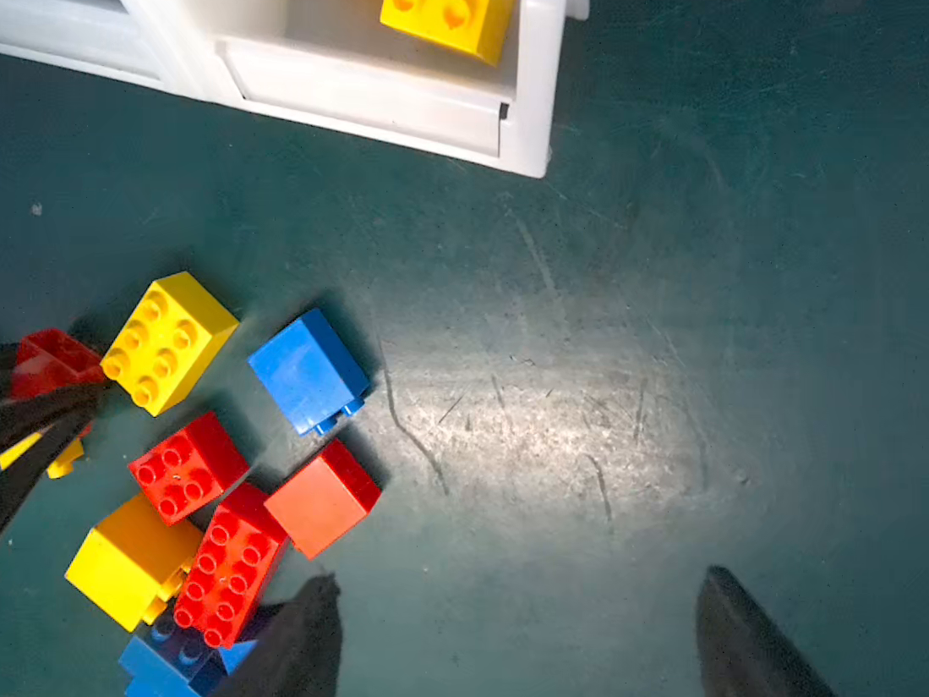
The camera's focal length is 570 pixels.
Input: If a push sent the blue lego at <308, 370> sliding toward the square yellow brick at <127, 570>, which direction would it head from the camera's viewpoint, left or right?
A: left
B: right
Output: A: left
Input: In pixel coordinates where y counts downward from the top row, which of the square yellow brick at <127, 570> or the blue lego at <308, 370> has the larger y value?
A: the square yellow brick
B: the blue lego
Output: A: the square yellow brick
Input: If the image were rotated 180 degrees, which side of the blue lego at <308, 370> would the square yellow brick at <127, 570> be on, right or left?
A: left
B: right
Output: B: right
